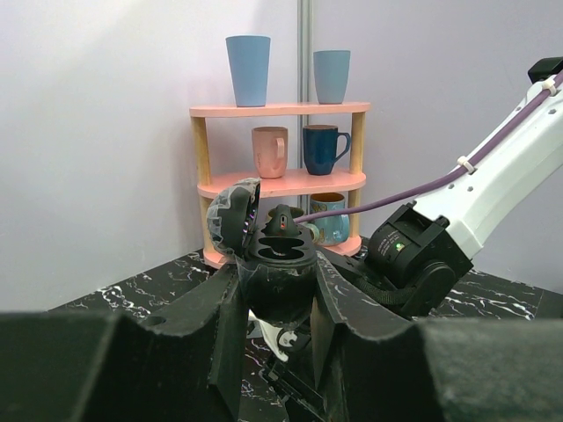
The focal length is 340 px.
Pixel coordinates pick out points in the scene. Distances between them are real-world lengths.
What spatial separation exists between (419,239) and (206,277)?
0.569 meters

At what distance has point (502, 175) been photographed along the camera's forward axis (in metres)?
0.289

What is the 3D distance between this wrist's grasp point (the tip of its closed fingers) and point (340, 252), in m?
0.679

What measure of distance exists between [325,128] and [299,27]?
39.7cm

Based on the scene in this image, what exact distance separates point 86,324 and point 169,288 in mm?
743

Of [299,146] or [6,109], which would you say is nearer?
[6,109]

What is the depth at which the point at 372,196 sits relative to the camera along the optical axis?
0.974 metres

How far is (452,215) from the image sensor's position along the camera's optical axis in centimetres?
29.5

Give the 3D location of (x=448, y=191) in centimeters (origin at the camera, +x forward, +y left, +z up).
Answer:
(31.3, -15.2, 2.1)

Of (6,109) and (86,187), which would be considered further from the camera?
(86,187)

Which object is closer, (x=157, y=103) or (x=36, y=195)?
(x=36, y=195)

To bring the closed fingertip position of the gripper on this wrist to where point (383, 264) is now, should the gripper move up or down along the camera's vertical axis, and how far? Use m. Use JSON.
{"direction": "down", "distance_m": 0.027}

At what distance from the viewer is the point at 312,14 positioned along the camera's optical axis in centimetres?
95.7

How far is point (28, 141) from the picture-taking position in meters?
0.575

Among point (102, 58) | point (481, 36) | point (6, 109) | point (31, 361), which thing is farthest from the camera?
point (481, 36)

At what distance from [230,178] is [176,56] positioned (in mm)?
287

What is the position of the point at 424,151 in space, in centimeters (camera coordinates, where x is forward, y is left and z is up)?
(84.2, -34.9, 15.5)

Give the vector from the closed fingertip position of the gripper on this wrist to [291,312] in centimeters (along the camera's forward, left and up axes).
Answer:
(-4.0, -0.5, -1.2)

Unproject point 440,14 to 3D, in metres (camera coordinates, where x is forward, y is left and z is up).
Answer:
(0.738, -0.343, 0.435)

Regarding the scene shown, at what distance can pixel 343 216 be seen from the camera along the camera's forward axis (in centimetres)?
77.6

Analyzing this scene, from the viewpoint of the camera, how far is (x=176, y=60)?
732 mm

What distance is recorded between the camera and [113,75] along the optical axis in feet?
2.123

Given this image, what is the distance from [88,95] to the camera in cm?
62.4

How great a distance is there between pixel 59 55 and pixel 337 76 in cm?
51.4

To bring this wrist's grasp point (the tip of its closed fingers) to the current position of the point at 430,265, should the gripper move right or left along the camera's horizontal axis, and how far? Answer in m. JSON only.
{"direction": "right", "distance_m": 0.128}

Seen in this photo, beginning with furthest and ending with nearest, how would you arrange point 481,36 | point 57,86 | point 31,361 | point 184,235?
point 184,235, point 481,36, point 57,86, point 31,361

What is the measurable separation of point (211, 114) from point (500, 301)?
26.52 inches
